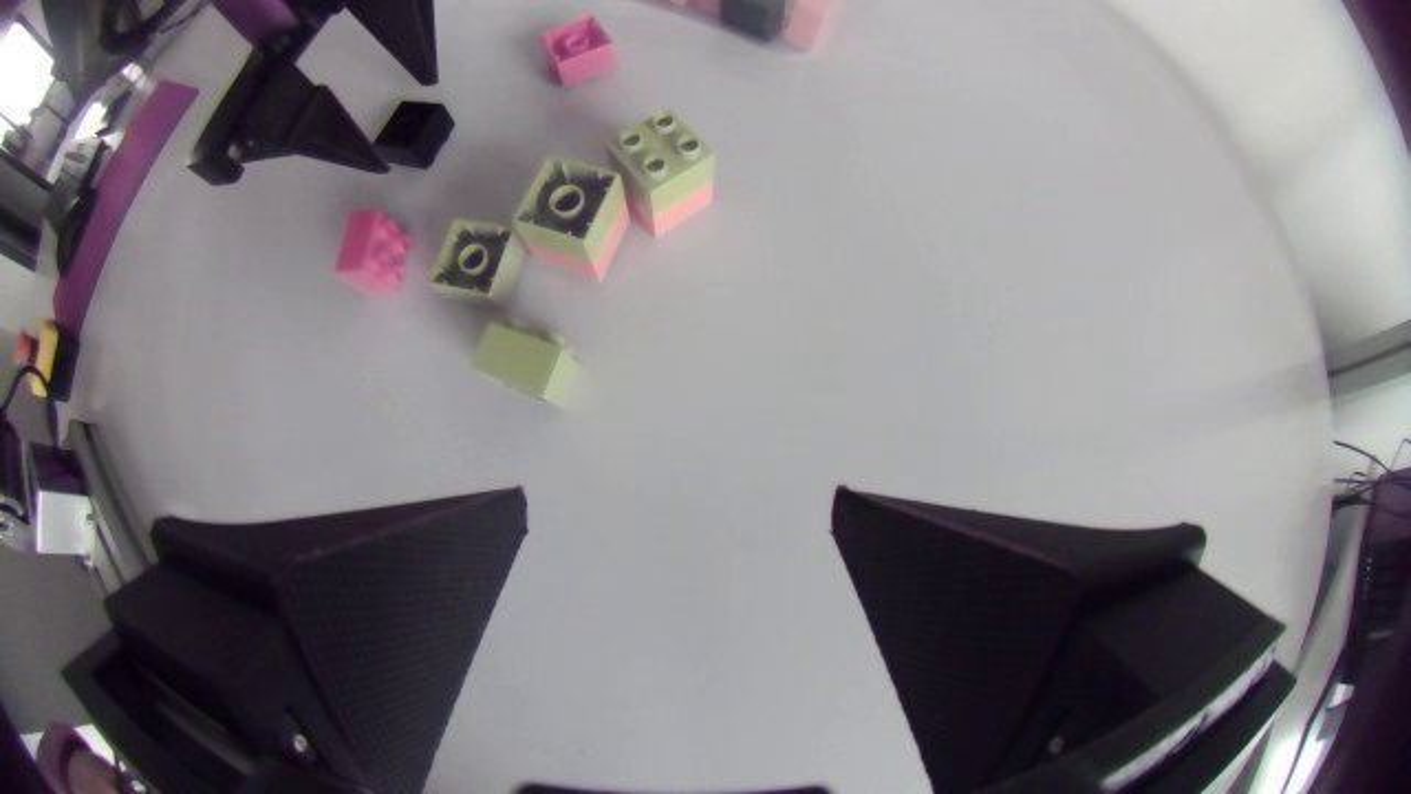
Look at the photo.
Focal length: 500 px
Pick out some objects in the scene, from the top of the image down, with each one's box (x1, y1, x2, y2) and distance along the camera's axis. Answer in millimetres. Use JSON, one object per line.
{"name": "pink toy brick", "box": [540, 18, 615, 86], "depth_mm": 221}
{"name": "black toy brick", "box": [375, 101, 454, 170], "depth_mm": 207}
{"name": "light green toy brick", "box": [606, 110, 717, 214], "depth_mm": 178}
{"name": "light green toy brick", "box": [514, 157, 626, 262], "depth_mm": 180}
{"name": "pink toy brick", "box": [628, 181, 714, 236], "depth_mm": 210}
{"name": "pink toy brick", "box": [335, 210, 410, 296], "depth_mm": 188}
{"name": "light green toy brick", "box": [430, 221, 525, 304], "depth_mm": 197}
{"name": "light green toy brick", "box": [474, 322, 578, 406], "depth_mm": 173}

